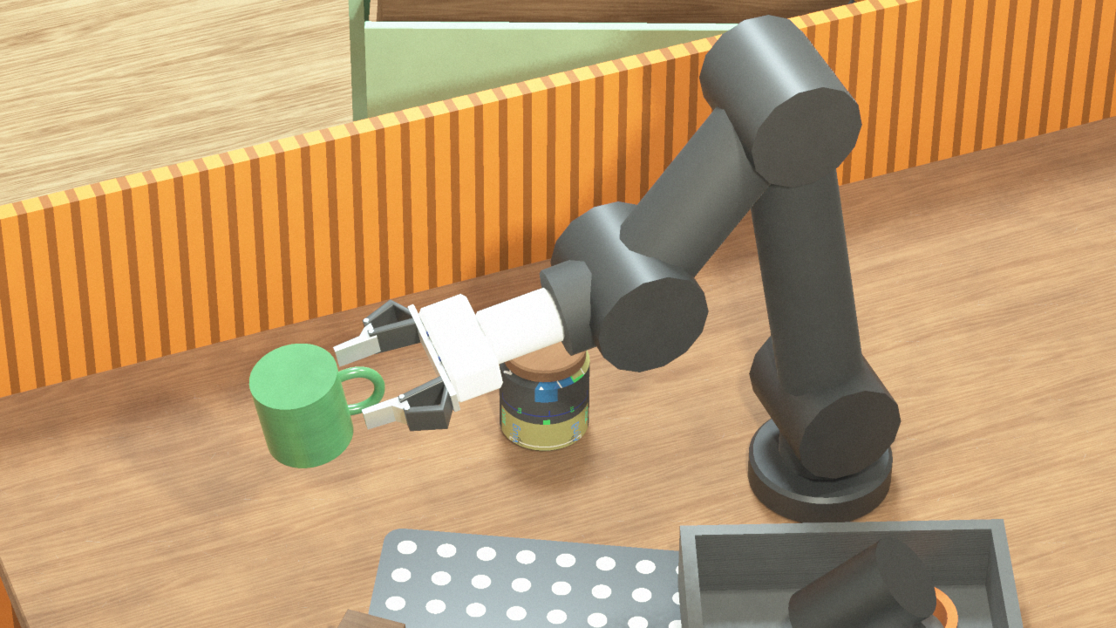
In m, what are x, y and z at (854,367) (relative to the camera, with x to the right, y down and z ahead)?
(0.276, 0.050, 3.525)

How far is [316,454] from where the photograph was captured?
10.914 feet

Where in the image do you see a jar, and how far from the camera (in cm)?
[545, 398], 362.8 cm

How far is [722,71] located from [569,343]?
276mm

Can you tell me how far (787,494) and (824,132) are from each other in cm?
44.2

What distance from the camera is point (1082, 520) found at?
3.61 m

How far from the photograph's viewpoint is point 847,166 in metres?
3.99

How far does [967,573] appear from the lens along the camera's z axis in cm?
352.6

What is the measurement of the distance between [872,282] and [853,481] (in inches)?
13.51

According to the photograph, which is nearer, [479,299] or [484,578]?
[484,578]

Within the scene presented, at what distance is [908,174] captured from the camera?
4.01 metres

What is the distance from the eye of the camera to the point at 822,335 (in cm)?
347.3

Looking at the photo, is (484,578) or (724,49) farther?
(484,578)

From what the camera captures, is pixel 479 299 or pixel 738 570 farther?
pixel 479 299

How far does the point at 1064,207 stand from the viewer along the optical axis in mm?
3974

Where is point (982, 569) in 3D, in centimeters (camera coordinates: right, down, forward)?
(39.5, 23.8, 352.4)

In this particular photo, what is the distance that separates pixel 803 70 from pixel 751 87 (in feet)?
0.15

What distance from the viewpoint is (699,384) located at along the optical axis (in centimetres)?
375.6
